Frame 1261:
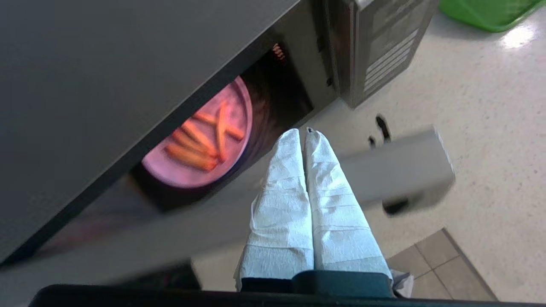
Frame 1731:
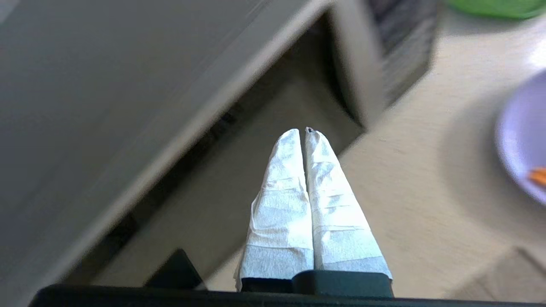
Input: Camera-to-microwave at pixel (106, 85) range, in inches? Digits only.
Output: 7.9
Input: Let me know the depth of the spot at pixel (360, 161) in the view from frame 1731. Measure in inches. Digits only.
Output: 15.4
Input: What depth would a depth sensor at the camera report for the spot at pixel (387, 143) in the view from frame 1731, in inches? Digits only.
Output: 15.0
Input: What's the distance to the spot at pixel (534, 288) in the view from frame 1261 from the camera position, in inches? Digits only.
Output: 14.1
